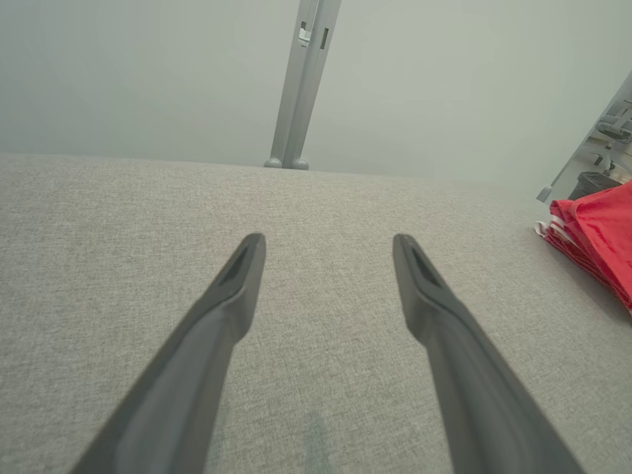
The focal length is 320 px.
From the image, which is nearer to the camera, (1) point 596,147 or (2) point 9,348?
(2) point 9,348

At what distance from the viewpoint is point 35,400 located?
13.0 cm

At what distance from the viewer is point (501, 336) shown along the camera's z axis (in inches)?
9.18

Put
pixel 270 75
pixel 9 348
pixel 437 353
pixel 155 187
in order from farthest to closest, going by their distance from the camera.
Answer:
pixel 270 75, pixel 155 187, pixel 9 348, pixel 437 353

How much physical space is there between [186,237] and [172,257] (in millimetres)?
22

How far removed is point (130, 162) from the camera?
12.15 inches

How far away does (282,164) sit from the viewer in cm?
69.8

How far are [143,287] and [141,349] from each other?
4.0cm

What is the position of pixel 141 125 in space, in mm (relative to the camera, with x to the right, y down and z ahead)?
(-301, -194, 547)

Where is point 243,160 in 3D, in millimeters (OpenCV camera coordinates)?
(-148, -158, 657)

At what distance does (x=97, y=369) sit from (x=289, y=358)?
0.091 metres

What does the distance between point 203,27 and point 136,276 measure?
18.46 inches

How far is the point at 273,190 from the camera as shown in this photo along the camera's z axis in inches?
12.58

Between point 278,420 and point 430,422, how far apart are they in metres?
0.080

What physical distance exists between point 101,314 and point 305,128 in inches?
22.59

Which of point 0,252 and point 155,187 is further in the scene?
point 155,187

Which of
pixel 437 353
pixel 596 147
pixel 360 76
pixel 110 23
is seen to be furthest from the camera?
pixel 596 147

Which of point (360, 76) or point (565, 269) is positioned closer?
point (565, 269)

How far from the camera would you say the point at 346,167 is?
76.6 centimetres

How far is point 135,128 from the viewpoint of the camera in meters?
0.548

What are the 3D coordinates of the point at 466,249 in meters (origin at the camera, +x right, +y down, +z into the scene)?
(0.150, 0.012, 0.317)

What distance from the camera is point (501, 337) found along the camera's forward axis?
0.761ft

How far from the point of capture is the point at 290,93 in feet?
1.982
